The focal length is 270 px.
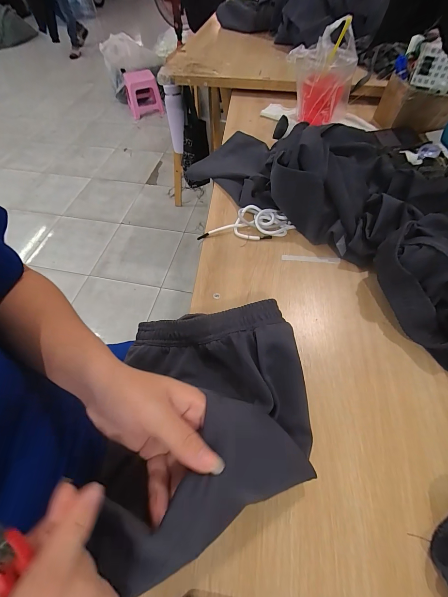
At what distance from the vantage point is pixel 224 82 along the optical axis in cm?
81.7

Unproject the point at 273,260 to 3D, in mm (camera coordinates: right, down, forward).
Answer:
(86, -68, 473)

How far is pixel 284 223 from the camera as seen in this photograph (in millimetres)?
508

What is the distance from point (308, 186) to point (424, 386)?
1.090 ft

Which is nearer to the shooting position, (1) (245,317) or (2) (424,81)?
(1) (245,317)

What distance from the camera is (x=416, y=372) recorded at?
0.363 meters

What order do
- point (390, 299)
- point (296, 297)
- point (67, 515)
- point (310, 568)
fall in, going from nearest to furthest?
1. point (67, 515)
2. point (310, 568)
3. point (390, 299)
4. point (296, 297)

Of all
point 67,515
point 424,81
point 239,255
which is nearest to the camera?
point 67,515

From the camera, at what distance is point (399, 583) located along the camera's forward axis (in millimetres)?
258

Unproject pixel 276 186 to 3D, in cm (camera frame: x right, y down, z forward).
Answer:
(9.4, -20.3, 48.3)

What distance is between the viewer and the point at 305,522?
0.281 m

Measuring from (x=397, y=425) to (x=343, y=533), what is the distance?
5.23 inches

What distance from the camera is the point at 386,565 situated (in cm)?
26.4

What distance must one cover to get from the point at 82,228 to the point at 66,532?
179.9cm

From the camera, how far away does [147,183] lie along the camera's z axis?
1.895 m

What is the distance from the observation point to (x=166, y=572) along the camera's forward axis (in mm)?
173

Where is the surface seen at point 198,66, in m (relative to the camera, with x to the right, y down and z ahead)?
(-0.081, -0.739, 0.841)

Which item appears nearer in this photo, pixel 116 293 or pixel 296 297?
pixel 296 297

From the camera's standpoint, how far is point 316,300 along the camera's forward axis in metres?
0.427

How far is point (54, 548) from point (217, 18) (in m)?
1.623

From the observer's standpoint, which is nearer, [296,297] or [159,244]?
[296,297]

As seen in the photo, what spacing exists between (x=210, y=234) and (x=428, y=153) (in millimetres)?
532

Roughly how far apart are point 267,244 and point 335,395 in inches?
10.64
